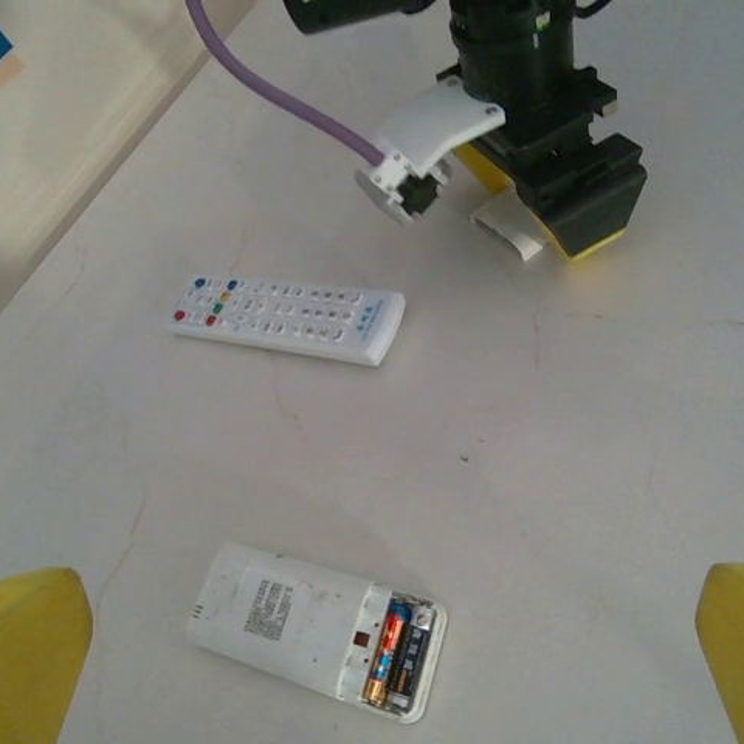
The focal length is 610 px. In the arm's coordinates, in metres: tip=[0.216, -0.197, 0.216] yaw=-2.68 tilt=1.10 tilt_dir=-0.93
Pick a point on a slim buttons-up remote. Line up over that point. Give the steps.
Slim buttons-up remote: pixel (285, 318)
Going straight down, the gripper lands at: (555, 726)
Error right in the image ≈ -0.131 m
Error up in the image ≈ 0.233 m
Image right, in the arm's axes = (cos(yaw), sin(yaw)) = (cos(-2.68), sin(-2.68)) = (-0.895, -0.445)
Image up, in the arm's axes = (-sin(yaw), cos(yaw)) = (0.445, -0.895)
Move = error right × image right + error up × image up = -0.131 × (-0.895, -0.445) + 0.233 × (0.445, -0.895) = (0.221, -0.150) m
New position = tip + move = (0.216, -0.197) + (0.221, -0.150) = (0.437, -0.347) m
Distance to move = √(0.221² + (-0.150)²) = 0.267 m
Lined up to begin with (within 0.02 m)? 0.267 ≥ 0.02, so no
